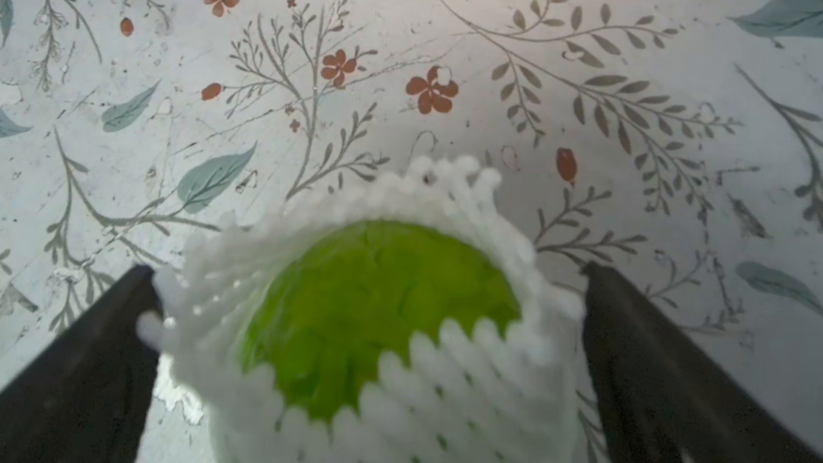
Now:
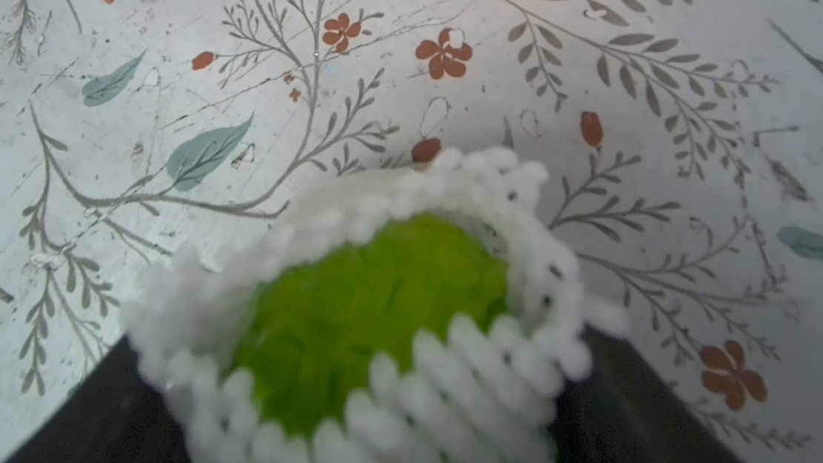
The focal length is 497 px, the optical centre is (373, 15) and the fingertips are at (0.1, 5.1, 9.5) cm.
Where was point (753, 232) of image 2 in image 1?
[714, 266]
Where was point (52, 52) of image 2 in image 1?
[75, 80]
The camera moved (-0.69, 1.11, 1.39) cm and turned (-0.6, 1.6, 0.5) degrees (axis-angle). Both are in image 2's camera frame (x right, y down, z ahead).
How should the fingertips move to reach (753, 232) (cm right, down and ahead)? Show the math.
In image 1: (714, 266)
Lens distortion: small
Without the rotation = (714, 266) rotated by (0.6, -1.6, -0.5) degrees = (694, 252)
Shift in x = 694 - 753 = -59 px
Pixels from centre = 694 - 373 = 321 px
Depth = (focal length × move right - pixels from centre × move ahead) / shift = (497 × (-0.69) - 321 × 1.39) / (-59) = (-342.93 - 446.19) / (-59) = -789.12 / (-59) = 13.4 cm
Right of the camera ≈ 10.3 cm
Down from the camera ≈ 5.5 cm
From the fingertips = (right, down, depth) - fingertips = (10.3, 5.5, 13.4) - (0.1, 5.1, 9.5) = (10.2, 0.4, 3.9) cm
If I closed now, would that point be between the fingertips? no
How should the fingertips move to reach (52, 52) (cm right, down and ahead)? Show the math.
In image 1: (75, 80)
Lens distortion: small
Without the rotation = (75, 80) rotated by (0.6, -1.6, -0.5) degrees = (57, 78)
Shift in y = 78 - 52 = 26 px
Pixels from centre = 78 - 15 = 63 px
Depth = (focal length × move down - pixels from centre × move ahead) / shift = (497 × 1.11 - 63 × 1.39) / 26 = (551.67 - 87.57) / 26 = 464.1 / 26 = 17.9 cm
Right of the camera = (x - centre x) × depth / focal length = (52 - 373) × 17.9 / 497 = -11.6 cm
Down from the camera = (y - centre y) × depth / focal length = (52 - 15) × 17.9 / 497 = 1.3 cm
From the fingertips = (right, down, depth) - fingertips = (-11.6, 1.3, 17.9) - (0.1, 5.1, 9.5) = (-11.7, -3.8, 8.4) cm
If I closed now, would that point be between the fingertips? no
